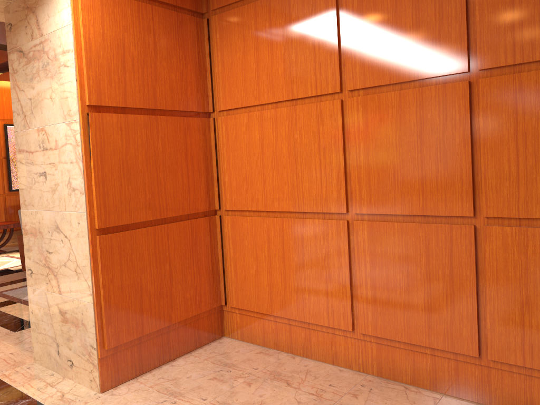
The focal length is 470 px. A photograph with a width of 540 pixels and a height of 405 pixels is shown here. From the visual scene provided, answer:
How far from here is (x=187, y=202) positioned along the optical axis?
3.63 m

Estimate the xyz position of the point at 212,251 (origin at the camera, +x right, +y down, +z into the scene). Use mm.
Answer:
(-473, 556, 3824)

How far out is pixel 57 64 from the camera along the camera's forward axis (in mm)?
3100

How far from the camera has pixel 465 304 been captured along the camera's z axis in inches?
105

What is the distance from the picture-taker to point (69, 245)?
3175 mm

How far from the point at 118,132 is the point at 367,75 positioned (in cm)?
168

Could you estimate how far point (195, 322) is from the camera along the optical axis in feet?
12.2

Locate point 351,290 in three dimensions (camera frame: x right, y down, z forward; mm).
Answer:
(547, 715, 3137)

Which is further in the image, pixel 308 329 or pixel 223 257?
pixel 223 257

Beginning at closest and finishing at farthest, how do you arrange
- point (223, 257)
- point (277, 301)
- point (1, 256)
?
point (277, 301) → point (223, 257) → point (1, 256)

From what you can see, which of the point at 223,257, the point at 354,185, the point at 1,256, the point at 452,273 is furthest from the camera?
the point at 1,256

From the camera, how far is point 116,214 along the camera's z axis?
3.13m

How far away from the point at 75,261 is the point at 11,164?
8.22 m

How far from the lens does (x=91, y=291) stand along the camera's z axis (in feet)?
9.99

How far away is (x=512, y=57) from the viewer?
2.42 m

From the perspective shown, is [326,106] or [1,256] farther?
[1,256]

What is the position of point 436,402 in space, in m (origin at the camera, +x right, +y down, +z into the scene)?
(0.97, 1.28, 2.73)

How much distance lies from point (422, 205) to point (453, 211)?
184 mm

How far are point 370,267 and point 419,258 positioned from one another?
337mm

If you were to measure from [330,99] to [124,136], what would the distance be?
4.67 ft

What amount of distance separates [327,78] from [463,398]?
214 cm

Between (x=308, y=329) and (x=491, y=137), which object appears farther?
(x=308, y=329)

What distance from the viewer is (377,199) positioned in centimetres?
295
